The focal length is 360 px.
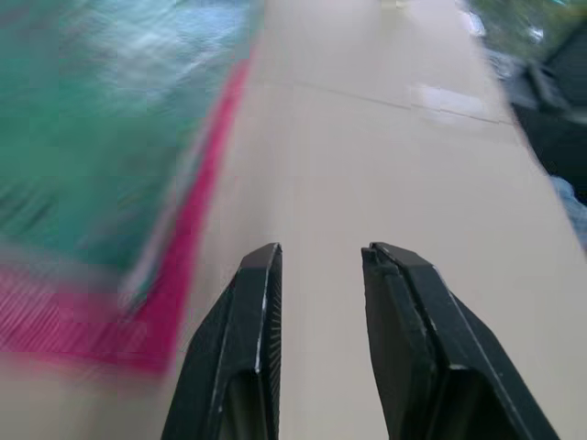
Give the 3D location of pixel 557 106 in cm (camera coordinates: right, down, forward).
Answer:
(61.8, -26.4, 81.3)

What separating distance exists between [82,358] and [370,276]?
0.098 metres

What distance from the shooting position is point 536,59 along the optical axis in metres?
0.856

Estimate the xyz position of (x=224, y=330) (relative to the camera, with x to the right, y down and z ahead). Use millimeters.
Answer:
(-12, 20, 64)

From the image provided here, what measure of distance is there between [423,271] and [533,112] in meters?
0.964

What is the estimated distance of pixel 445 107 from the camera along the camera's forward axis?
0.973 ft

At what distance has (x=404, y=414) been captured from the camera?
0.063 meters

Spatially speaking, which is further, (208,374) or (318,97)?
(318,97)

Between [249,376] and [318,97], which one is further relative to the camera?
[318,97]

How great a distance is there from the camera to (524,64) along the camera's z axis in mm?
845

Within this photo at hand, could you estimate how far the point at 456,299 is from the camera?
6.6cm

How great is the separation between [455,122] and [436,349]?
276 mm

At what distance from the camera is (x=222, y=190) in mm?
177

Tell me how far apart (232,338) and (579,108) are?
1058 millimetres

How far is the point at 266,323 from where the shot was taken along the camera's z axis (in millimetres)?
65

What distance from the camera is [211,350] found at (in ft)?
0.200

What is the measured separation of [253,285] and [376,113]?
229 mm

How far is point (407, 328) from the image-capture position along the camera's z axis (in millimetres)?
62

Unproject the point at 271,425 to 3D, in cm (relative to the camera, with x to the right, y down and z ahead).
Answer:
(-0.3, 3.6, 6.3)

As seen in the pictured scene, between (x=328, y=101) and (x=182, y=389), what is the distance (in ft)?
0.763
